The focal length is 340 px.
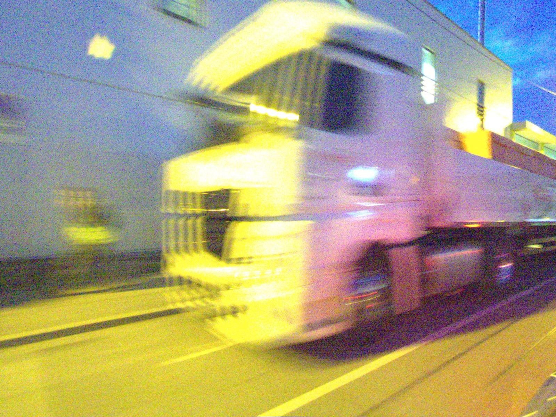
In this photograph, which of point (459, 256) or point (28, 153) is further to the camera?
point (28, 153)

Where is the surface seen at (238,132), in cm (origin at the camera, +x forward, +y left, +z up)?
(347, 39, 73)

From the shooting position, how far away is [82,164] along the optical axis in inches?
308

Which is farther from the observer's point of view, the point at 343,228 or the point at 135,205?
the point at 135,205

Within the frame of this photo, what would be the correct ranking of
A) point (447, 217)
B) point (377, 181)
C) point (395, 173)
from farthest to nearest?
point (447, 217) → point (395, 173) → point (377, 181)

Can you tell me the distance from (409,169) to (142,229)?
6.74 m

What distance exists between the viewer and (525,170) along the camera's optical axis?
6.74 meters

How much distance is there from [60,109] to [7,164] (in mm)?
1479

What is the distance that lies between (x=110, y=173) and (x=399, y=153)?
267 inches

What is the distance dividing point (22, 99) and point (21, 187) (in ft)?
5.67

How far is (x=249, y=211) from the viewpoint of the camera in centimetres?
328

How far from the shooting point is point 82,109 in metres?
7.79

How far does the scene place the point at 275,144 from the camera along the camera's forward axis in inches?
123

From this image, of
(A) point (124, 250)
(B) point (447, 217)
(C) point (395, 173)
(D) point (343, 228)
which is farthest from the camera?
(A) point (124, 250)

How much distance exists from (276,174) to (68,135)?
6.50m

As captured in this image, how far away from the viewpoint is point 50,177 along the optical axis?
7451 mm

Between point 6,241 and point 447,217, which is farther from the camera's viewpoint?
point 6,241

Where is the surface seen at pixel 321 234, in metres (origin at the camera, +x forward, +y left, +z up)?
(3.32, -0.42, -0.24)

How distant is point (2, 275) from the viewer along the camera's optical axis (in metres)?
6.12

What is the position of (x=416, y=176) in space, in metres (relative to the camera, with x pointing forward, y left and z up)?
(4.30, -1.75, 0.39)

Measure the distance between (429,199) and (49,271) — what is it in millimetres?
6698

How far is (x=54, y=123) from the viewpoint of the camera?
7430mm

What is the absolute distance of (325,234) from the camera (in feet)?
11.0
